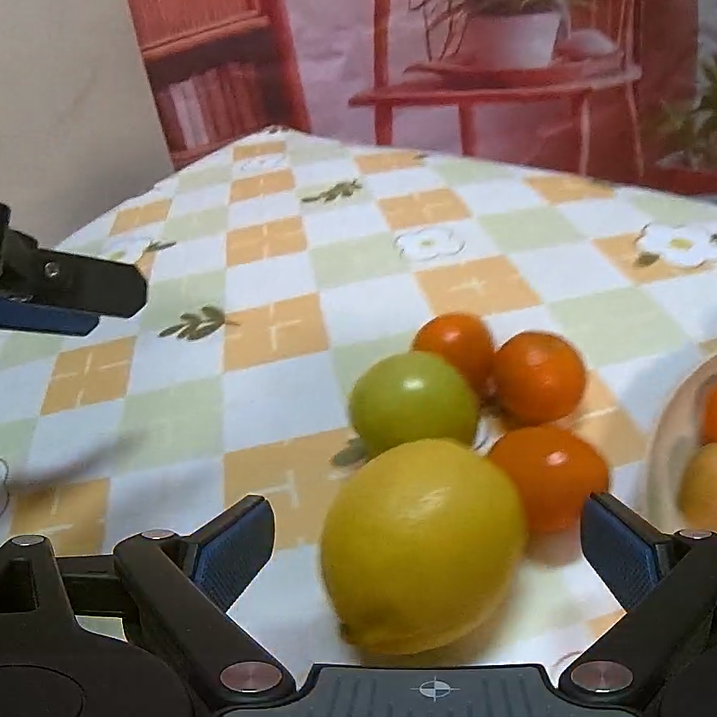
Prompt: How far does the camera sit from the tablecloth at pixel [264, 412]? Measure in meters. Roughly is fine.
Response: 0.26 meters.

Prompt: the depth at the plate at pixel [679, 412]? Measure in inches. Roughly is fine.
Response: 8 inches.

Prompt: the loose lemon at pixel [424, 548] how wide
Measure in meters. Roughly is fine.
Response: 0.06 meters.

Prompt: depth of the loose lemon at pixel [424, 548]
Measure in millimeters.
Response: 147 millimeters.

